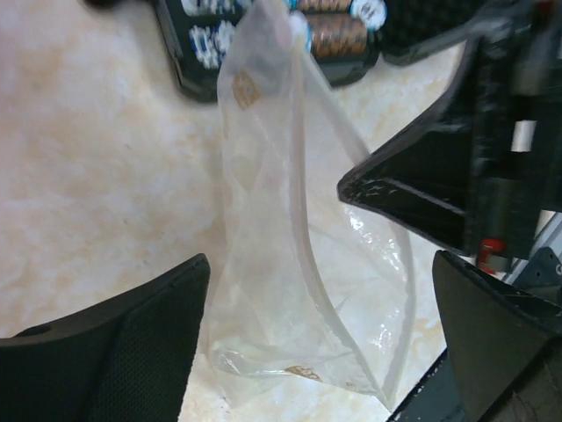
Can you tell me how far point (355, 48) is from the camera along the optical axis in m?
0.387

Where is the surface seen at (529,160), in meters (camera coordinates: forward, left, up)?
(0.115, -0.081, 0.016)

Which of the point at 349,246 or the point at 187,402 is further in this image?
the point at 349,246

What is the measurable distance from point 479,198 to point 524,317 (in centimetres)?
6.9

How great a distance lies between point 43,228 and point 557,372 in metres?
0.349

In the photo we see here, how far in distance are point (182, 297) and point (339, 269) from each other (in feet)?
0.927

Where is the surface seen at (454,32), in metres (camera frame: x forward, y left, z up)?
(0.383, -0.184, 0.191)

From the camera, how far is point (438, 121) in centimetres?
14.1

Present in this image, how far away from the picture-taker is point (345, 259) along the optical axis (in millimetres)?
389

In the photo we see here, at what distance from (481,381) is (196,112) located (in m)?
0.343

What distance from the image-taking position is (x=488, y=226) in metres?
0.140

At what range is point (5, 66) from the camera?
1.107 feet

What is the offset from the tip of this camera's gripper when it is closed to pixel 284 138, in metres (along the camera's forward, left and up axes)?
(0.063, 0.015, 0.059)

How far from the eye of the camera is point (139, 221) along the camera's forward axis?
343 mm

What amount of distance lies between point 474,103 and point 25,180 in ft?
1.096

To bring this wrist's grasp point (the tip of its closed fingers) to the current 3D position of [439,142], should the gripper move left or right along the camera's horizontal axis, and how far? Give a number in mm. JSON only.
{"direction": "right", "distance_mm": 49}

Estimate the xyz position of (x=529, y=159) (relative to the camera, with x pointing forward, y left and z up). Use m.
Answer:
(0.115, -0.081, 0.017)

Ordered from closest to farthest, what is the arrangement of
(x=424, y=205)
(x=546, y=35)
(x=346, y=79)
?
1. (x=546, y=35)
2. (x=424, y=205)
3. (x=346, y=79)

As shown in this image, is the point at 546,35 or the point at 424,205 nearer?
the point at 546,35

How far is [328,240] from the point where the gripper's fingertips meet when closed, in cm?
24.2

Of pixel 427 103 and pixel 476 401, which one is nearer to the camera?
pixel 476 401

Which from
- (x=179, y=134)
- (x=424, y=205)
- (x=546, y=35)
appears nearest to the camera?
(x=546, y=35)

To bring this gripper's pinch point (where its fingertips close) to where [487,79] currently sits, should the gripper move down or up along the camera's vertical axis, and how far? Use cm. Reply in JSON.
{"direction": "up", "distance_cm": 6.2}

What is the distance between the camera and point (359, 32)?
38.2 cm

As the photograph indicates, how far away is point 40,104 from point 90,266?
0.470 feet

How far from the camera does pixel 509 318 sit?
0.270 ft

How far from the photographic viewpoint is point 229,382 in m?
0.337
